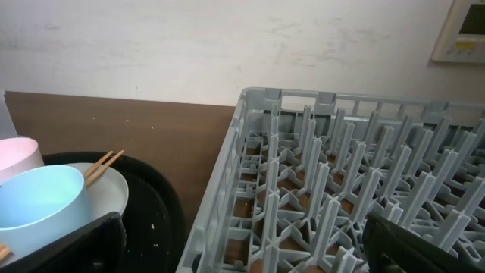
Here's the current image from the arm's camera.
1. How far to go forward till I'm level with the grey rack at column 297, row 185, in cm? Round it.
22 cm.
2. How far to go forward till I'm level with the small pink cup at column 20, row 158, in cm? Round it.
16 cm.
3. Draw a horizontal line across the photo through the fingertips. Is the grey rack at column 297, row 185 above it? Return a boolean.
True.
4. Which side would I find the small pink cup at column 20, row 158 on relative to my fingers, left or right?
Left.
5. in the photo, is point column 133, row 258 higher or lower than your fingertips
Lower.
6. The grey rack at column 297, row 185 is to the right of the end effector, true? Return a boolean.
True
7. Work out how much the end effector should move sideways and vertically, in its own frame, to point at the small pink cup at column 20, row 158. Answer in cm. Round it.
25 cm to the left, 6 cm down.
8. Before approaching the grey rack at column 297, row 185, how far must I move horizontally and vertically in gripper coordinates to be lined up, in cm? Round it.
8 cm to the right, 14 cm down.
